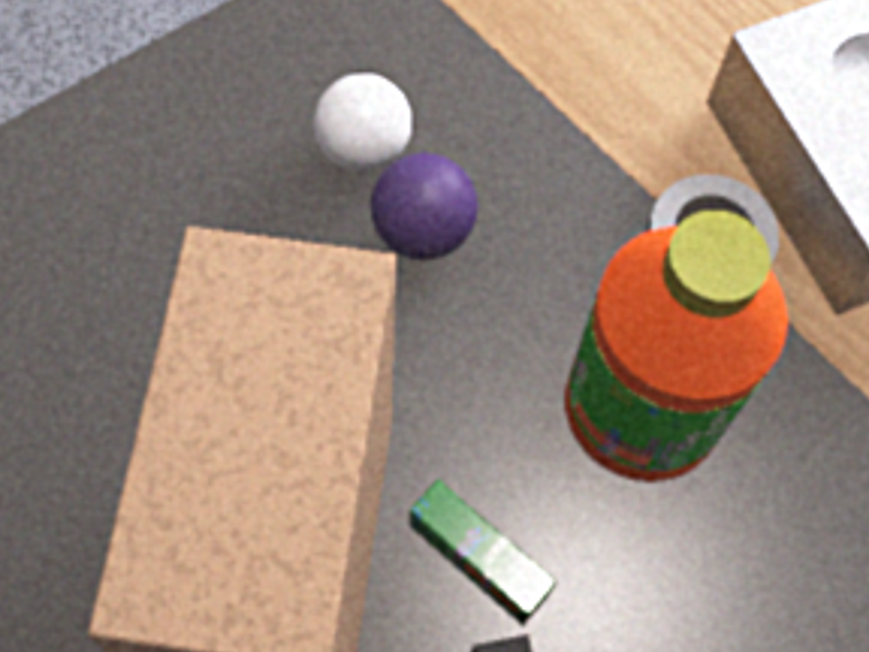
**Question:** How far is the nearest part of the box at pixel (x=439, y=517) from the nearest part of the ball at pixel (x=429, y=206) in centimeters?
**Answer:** 8.9

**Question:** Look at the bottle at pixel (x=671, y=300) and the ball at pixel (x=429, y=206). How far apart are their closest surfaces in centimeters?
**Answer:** 6.1

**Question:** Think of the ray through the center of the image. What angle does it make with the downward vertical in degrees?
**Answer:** 23

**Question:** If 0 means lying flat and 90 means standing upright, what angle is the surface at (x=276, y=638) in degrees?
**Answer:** 0

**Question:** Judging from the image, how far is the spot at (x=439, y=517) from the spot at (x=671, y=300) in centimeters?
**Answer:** 12.3

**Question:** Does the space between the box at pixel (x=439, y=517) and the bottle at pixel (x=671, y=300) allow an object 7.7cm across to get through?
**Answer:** no

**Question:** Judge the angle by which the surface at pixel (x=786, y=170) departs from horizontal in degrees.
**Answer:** 90

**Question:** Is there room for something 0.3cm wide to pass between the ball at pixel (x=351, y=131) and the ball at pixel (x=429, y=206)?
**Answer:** yes

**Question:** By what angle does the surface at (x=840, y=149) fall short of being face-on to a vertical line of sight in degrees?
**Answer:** 0

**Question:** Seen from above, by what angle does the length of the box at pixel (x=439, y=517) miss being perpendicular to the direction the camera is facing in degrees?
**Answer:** 41

